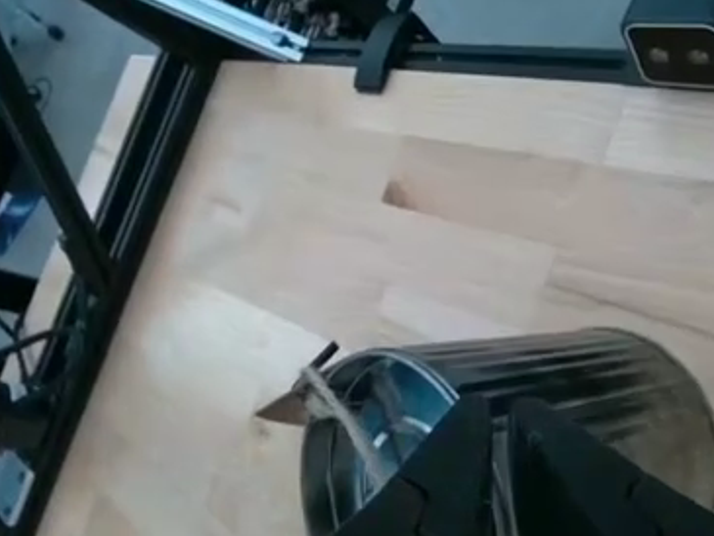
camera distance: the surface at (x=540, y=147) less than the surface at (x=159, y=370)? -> yes
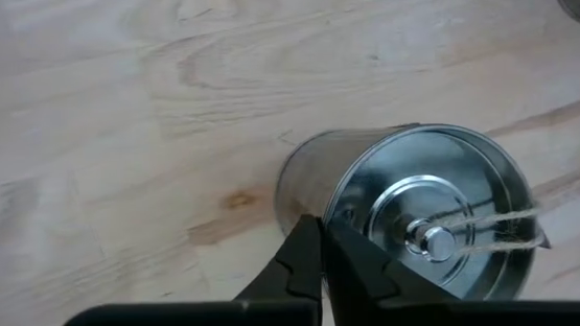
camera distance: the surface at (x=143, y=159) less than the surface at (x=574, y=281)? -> yes
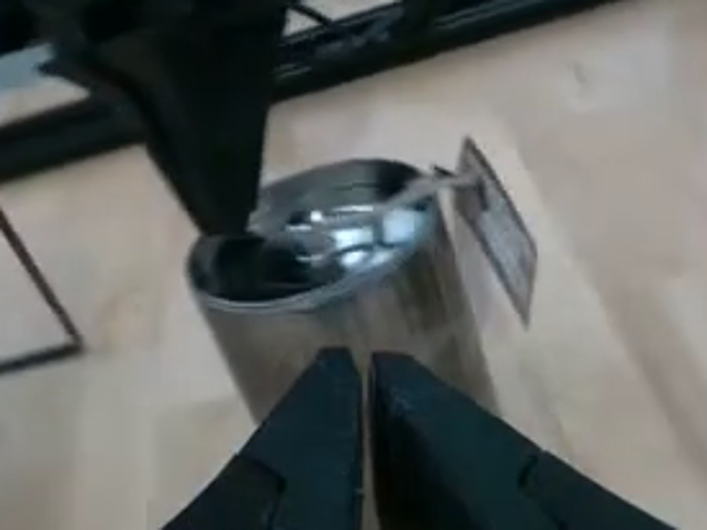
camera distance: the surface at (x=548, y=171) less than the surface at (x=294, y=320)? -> no
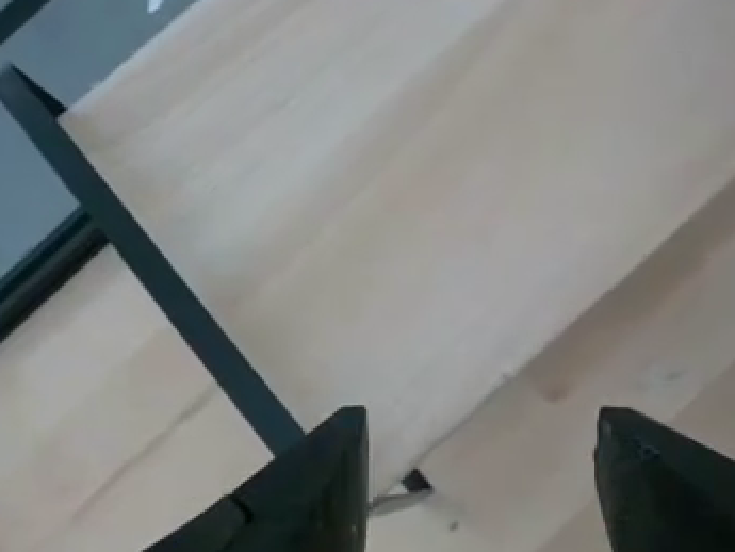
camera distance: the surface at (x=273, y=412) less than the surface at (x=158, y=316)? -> yes
